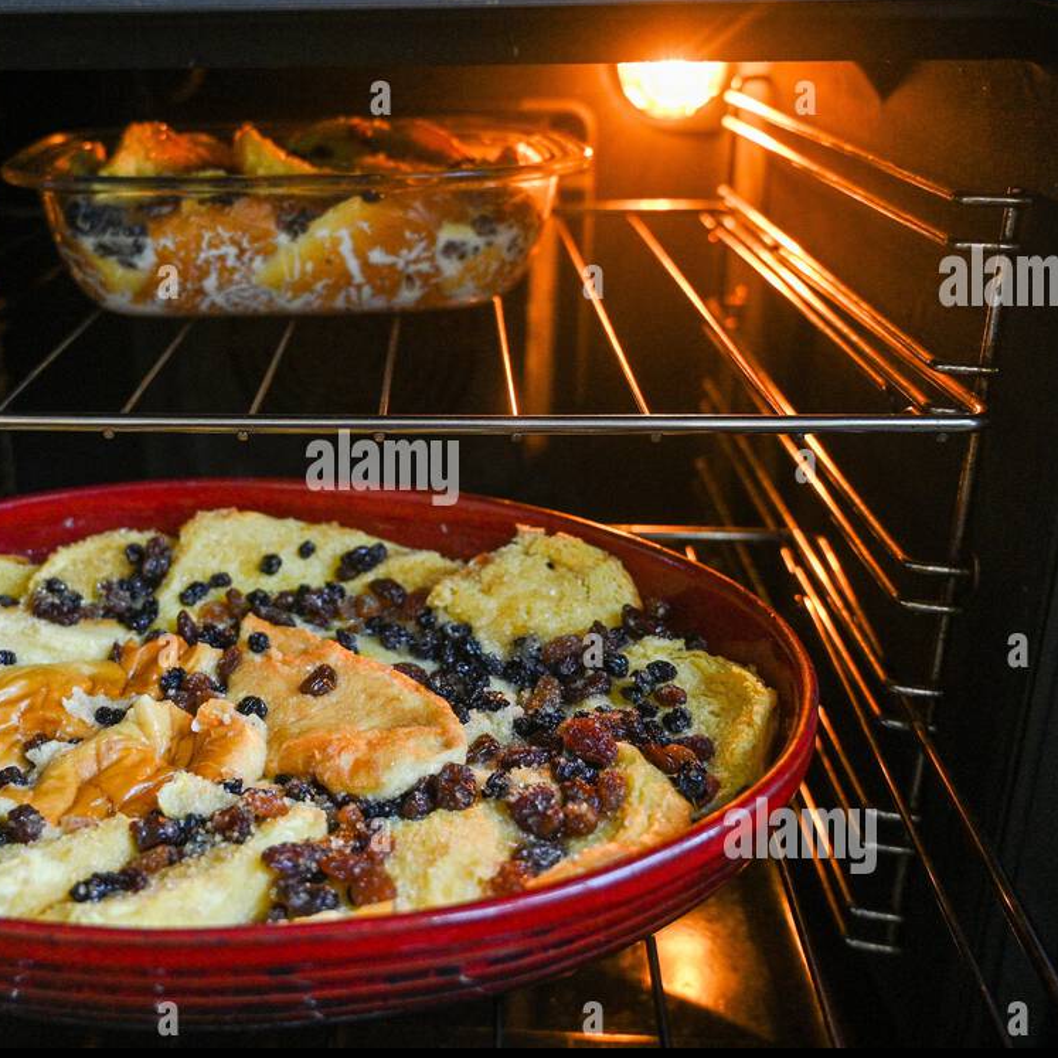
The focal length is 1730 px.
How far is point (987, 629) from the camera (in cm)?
53.8
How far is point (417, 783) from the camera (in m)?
0.509
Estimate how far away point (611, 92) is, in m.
0.780
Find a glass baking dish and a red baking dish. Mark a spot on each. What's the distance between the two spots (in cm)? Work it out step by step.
Glass baking dish: at (300, 211), depth ≈ 67.0 cm
Red baking dish: at (251, 951), depth ≈ 42.7 cm
Offset in the image plane ≈ 22.8 cm
Depth offset = 67.0 - 42.7 = 24.3 cm
Total distance = √(offset in the image plane² + depth offset²) = √(22.8² + 24.3²) = 33.3 cm
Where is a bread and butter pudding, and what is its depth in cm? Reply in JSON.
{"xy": [223, 724], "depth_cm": 52.6}
